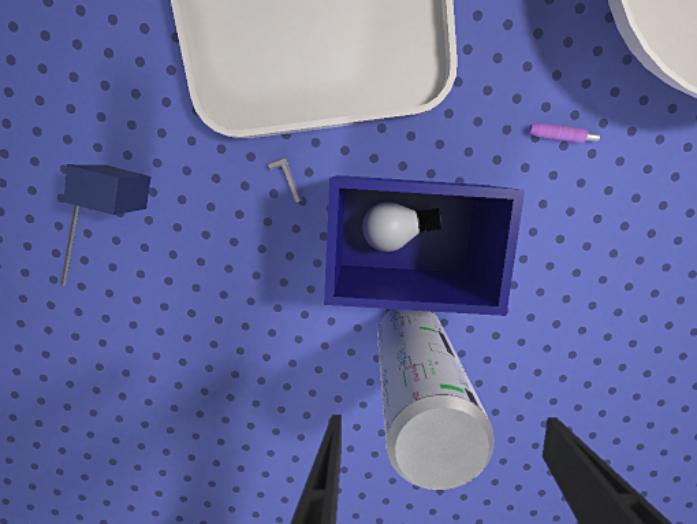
How far off is the point at (459,149) from whoever took this picture in millimetres?
about 274 millimeters

If you stretched a string from the plug seen at (562,133) straight to the block seen at (105,189), how long would it be in millimetres?
about 319 millimeters

Find which of the tray seen at (312,19) and the point at (412,188) lies farther from the camera.
the tray seen at (312,19)

Estimate the depth separation of the block seen at (105,189) relative to the can seen at (429,404). Give it in millimetres.
about 77 millimeters

